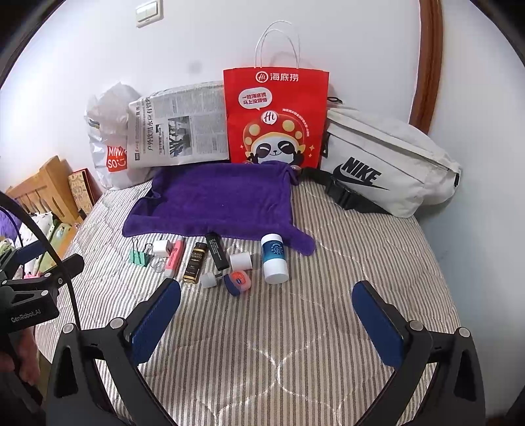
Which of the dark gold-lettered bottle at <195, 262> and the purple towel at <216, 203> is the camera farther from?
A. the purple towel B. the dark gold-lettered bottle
A
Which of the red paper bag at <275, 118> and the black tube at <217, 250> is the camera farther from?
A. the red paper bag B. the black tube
A
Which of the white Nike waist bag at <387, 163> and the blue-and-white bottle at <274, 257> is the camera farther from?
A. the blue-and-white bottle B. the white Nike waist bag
B
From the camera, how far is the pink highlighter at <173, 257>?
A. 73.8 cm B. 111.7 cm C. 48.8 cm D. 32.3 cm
D
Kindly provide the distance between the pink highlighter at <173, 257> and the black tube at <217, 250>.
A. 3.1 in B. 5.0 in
A
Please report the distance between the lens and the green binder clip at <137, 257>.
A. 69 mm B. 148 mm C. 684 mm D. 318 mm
D
